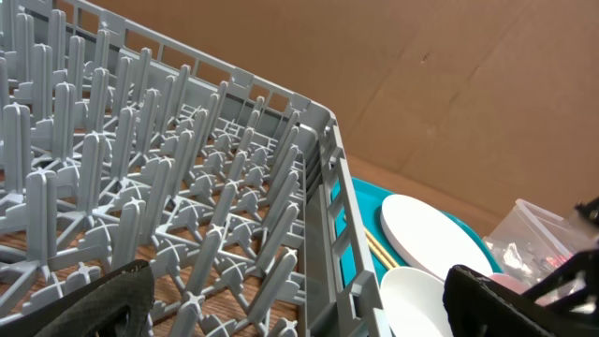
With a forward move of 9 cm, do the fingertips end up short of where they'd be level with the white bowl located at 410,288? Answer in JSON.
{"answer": true}
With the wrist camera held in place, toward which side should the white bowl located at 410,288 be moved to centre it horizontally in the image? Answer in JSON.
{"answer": "left"}
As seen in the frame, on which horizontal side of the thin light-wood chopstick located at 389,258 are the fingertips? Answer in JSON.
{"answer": "left"}
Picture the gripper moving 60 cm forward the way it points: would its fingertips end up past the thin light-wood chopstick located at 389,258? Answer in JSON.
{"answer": true}
